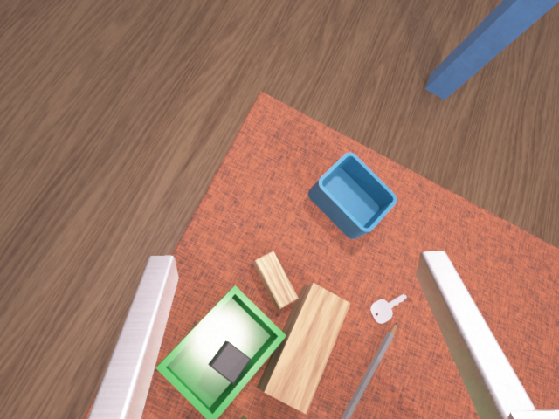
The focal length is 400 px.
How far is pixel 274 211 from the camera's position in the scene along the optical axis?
513mm

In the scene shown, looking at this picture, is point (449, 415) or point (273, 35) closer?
point (449, 415)

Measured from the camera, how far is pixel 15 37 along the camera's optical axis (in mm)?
1300

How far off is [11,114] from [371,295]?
4.112 feet

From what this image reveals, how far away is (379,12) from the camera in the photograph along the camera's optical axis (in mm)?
1742

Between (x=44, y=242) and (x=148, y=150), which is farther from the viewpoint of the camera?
(x=148, y=150)

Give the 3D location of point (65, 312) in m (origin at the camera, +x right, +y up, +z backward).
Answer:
(-0.599, -0.287, -1.106)

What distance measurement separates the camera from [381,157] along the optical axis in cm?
57.9

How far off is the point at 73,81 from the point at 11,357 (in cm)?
85.4

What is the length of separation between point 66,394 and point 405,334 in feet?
3.17

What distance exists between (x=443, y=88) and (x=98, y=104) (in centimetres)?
132.2

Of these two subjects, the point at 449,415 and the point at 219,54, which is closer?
the point at 449,415

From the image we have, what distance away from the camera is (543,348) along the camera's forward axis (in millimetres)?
553

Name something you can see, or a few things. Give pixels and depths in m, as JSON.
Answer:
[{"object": "pencil", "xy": [369, 374], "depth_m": 0.473}, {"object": "key", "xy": [384, 309], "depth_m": 0.508}, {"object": "block", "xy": [229, 361], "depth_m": 0.415}, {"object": "tray", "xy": [203, 347], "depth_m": 0.442}]

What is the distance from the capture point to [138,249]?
1203mm

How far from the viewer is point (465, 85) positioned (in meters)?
1.74

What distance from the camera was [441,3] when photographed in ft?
6.09

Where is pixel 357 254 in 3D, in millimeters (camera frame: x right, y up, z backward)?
(103, -60, -524)
